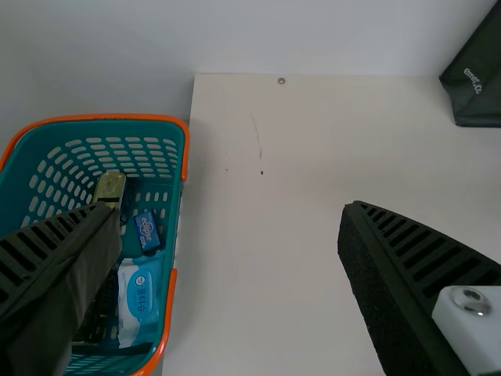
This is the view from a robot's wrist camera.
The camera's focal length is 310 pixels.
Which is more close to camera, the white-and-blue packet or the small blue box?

The white-and-blue packet.

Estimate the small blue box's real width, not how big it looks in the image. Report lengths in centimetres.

3.7 centimetres.

